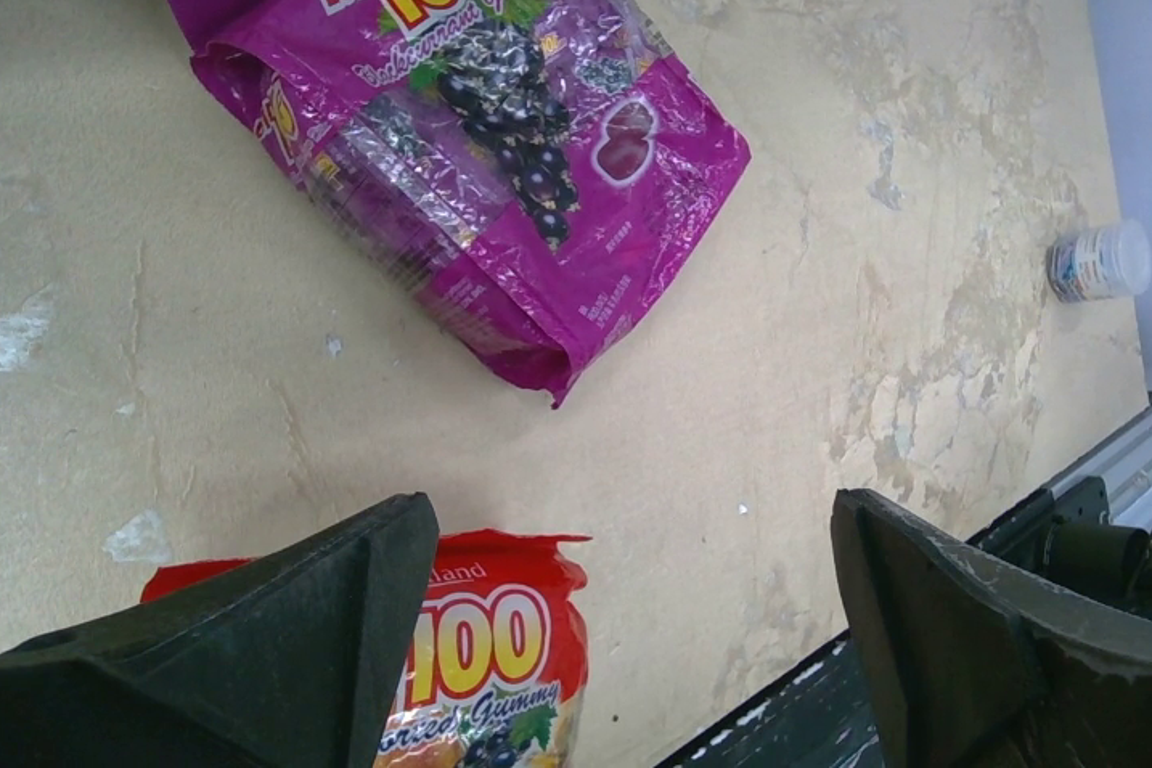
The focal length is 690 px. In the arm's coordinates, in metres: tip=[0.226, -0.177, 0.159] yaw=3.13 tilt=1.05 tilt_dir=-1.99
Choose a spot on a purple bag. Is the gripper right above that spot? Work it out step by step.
Purple bag: at (497, 126)
Spot straight below the gripper: (430, 481)
Gap right in the picture ~ 0.004 m
Gap up in the picture ~ 0.126 m
Picture right, in the arm's axes = (cos(yaw), sin(yaw)) = (cos(3.13), sin(3.13)) = (-1.000, 0.012)
Picture up, in the arm's axes = (-sin(yaw), cos(yaw)) = (-0.012, -1.000)
Move = gap right * picture right + gap up * picture up = 0.004 * (-1.000, 0.012) + 0.126 * (-0.012, -1.000) = (-0.006, -0.126) m
New position = tip + move = (0.226, -0.177) + (-0.006, -0.126) = (0.220, -0.303) m
Length of the move = sqrt((-0.006)**2 + (-0.126)**2) = 0.126 m
Lined up (within 0.02 m)? 0.126 >= 0.02, so no
